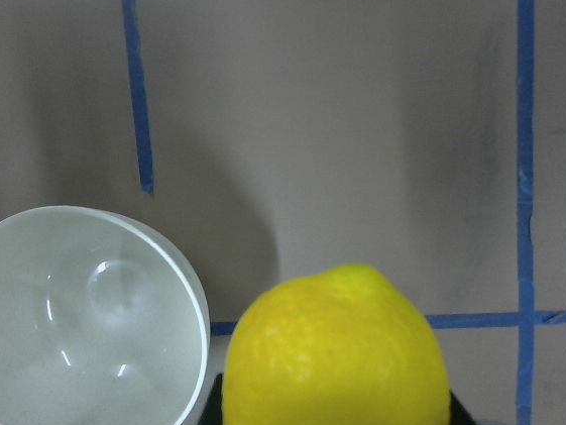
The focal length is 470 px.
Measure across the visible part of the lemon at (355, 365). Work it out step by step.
Physical size: about 6.1 cm
Endpoints: (225, 365), (444, 365)
Apparent size = 444 - 225 = 219 px
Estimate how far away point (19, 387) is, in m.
0.289
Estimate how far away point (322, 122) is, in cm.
29.9
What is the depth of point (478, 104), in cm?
29.0
